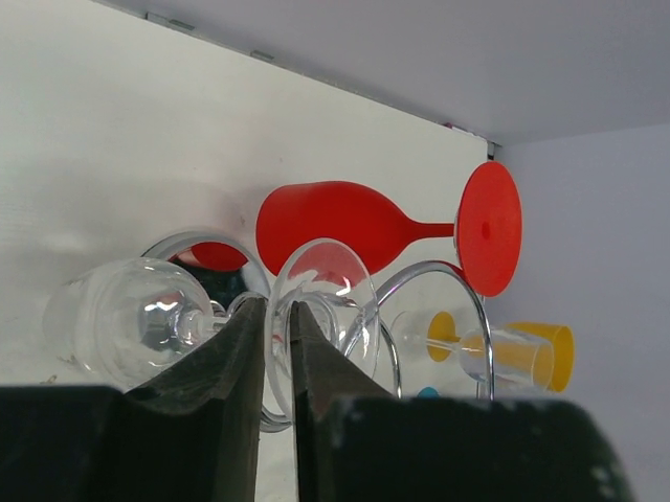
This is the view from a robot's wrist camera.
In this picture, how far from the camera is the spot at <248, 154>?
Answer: Around 427 millimetres.
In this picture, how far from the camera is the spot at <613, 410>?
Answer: Around 727 millimetres.
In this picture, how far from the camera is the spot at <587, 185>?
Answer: Around 749 millimetres.
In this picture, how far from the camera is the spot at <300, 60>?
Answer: Around 463 millimetres.
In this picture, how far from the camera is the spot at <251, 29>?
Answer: Around 400 millimetres.
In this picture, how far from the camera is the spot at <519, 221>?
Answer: Around 285 millimetres.
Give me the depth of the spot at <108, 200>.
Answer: Around 334 millimetres.
